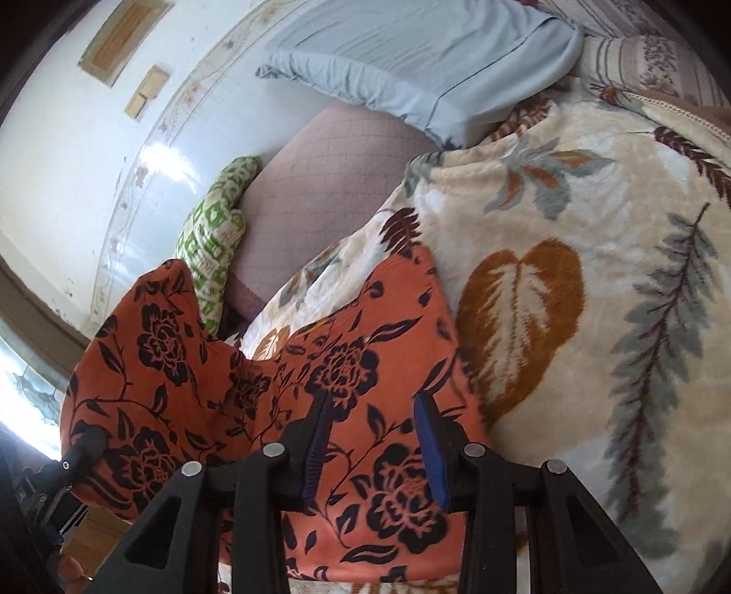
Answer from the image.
[request] Depth estimate for the spot at pixel (362, 509), please. Use millimeters. Return JSON.
[reply] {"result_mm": 160}
[request] Compute the depth of the spot at pixel (477, 333) in camera coordinates. Use millimeters. Return JSON.
[reply] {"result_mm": 205}
[request] Estimate the real-world distance between the spot at pixel (468, 468) and the spot at pixel (488, 341). Use millimeters. Return JSON.
[reply] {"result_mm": 140}
